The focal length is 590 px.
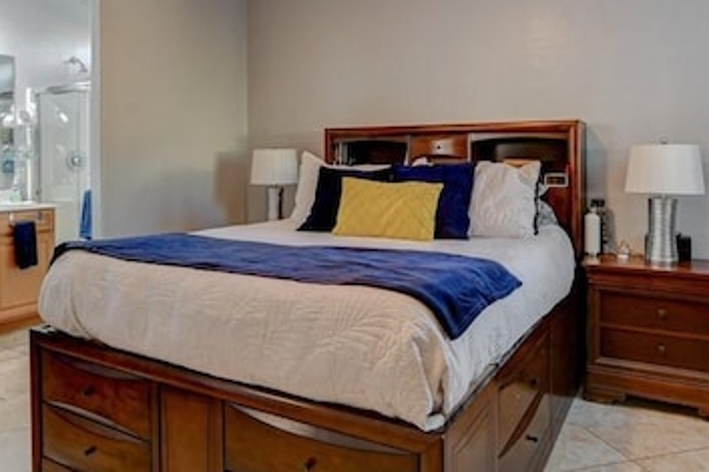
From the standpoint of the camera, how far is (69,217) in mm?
4999

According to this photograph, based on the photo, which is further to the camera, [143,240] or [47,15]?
[47,15]

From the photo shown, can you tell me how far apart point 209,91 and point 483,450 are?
3358 mm

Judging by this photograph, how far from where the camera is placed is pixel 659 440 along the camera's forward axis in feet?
9.10

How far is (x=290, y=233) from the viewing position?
120 inches

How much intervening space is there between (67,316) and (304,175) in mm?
1735

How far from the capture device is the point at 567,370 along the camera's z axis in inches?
119

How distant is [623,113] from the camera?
3370 mm

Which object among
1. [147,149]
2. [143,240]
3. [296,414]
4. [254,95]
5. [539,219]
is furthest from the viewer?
[254,95]

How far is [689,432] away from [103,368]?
2.52 metres

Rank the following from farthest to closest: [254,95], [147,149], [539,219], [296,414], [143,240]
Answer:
1. [254,95]
2. [147,149]
3. [539,219]
4. [143,240]
5. [296,414]

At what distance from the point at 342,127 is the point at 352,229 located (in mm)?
1488

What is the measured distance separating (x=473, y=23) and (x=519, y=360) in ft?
7.93

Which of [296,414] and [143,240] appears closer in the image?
[296,414]

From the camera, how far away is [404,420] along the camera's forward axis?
1506 millimetres

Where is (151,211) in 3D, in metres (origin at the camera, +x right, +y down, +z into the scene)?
(-1.36, -0.17, 3.88)

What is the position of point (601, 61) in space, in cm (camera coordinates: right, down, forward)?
(143, -102, 338)

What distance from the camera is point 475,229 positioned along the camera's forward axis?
2990 mm

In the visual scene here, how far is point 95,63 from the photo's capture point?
340 centimetres

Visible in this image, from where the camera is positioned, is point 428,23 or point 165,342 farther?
point 428,23

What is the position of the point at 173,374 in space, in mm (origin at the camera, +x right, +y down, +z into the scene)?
(-561, 418, 1864)

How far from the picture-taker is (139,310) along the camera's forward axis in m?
1.93

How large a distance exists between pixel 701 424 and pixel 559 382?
0.71m
